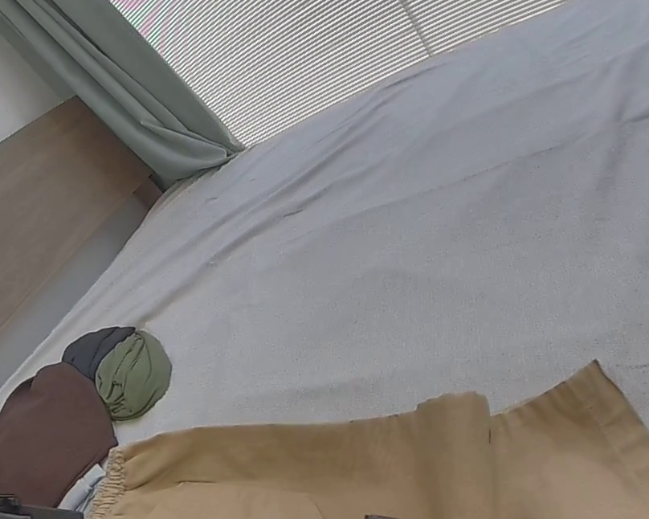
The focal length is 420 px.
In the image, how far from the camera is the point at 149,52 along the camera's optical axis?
1.13m

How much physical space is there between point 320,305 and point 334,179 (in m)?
0.33

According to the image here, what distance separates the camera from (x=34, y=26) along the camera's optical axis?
3.333 feet

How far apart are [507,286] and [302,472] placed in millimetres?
221

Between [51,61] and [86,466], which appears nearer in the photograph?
[86,466]

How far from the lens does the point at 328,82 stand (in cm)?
125.9

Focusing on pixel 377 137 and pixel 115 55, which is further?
pixel 115 55

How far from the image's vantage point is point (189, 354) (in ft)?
1.64

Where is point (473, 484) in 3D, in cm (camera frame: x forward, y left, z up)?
(19.0, -7.8, -10.2)

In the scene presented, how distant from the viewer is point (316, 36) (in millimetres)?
1188

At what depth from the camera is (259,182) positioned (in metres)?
0.92

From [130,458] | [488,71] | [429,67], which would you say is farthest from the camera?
[429,67]

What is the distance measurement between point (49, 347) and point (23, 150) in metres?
0.64

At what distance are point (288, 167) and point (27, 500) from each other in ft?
2.59

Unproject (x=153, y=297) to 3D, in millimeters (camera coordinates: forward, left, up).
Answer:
(692, 299, -65)

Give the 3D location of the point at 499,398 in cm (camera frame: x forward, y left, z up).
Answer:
(27.6, -12.1, -8.7)

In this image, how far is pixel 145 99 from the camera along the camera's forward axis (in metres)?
1.20

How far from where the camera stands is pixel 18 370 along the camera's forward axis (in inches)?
28.75

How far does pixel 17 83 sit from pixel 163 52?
0.50 m

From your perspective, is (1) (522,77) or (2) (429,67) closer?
(1) (522,77)

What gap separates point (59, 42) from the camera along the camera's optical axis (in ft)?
3.44

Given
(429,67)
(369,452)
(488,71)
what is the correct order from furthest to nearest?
(429,67), (488,71), (369,452)

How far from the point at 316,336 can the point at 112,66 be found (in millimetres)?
1164
